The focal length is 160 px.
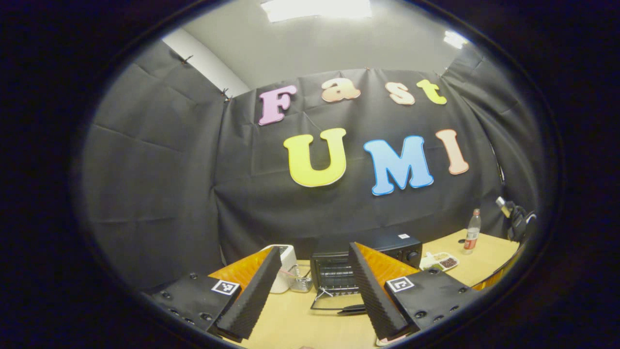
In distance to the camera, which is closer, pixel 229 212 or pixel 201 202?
pixel 201 202

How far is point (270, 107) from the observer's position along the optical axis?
37.93 inches

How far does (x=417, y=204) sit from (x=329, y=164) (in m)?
0.536

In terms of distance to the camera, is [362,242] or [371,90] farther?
[371,90]

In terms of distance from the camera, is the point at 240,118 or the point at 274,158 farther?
the point at 240,118

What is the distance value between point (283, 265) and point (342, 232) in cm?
36.0

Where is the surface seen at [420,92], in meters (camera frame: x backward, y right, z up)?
(-0.780, 0.831, 0.727)

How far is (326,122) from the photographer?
86.0 centimetres

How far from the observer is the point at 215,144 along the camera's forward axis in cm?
93.8

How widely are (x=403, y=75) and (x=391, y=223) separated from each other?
1.294 m

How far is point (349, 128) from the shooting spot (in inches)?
32.52

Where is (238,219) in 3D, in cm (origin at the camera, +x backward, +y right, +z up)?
(-83.5, -43.7, -29.3)

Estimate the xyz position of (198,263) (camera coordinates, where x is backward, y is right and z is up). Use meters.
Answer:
(-0.541, -0.603, -0.528)

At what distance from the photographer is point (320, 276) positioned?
1.392 ft

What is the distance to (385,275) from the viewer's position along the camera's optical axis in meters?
0.075

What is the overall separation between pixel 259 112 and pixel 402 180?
1.042 m

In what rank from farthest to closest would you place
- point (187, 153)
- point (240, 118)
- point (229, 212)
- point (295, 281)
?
1. point (240, 118)
2. point (229, 212)
3. point (187, 153)
4. point (295, 281)

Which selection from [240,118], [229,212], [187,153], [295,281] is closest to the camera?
[295,281]

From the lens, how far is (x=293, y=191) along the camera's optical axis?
0.802m

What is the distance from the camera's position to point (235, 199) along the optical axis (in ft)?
2.783

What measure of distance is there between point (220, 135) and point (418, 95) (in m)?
1.534

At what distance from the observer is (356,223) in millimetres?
709

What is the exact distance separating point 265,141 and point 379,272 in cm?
93.5
